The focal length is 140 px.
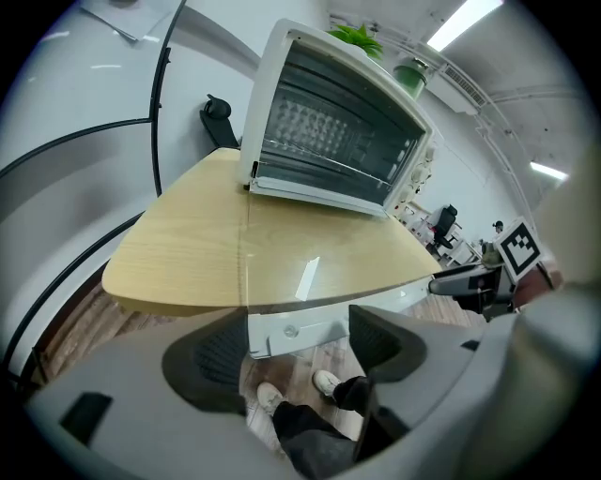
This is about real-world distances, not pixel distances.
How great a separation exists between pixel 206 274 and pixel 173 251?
0.046m

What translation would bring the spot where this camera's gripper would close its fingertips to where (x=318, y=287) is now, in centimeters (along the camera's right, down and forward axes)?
(1.3, -0.1, 3.3)

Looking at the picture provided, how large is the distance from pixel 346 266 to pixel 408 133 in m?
0.357

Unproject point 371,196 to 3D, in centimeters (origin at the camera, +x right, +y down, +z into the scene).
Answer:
(17.3, -9.9, 31.2)

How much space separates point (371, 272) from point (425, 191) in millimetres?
3553

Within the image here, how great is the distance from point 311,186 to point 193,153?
1196 mm

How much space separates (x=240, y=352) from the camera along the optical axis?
2.80 inches

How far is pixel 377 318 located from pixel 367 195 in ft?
1.009

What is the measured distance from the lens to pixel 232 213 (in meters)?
0.185

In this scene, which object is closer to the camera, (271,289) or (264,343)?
(264,343)

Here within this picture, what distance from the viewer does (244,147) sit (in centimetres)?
17.4

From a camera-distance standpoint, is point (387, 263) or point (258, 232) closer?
point (258, 232)

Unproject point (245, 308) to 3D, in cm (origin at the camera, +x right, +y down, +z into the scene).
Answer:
(-3.5, 4.7, 8.3)

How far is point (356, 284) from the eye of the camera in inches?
6.31

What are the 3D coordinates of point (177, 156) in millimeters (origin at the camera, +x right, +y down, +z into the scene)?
(-896, -599, 758)

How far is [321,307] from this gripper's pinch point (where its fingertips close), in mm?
26

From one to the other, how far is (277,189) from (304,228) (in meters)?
0.078

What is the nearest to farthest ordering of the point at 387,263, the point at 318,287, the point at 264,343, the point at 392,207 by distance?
the point at 264,343
the point at 318,287
the point at 387,263
the point at 392,207

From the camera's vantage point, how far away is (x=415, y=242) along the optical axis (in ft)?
1.100

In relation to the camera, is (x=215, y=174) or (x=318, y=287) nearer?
(x=318, y=287)

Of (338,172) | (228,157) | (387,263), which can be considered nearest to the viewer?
(387,263)

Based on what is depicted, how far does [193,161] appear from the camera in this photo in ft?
2.980

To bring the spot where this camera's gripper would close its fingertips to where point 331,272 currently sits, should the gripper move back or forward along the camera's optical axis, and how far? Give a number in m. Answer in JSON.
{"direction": "forward", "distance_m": 0.053}

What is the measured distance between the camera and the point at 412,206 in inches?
64.78

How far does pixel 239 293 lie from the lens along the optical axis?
0.370ft

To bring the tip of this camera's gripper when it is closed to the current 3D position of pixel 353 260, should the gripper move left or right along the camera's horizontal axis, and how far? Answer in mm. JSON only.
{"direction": "right", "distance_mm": 69}

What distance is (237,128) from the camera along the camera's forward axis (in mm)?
1191
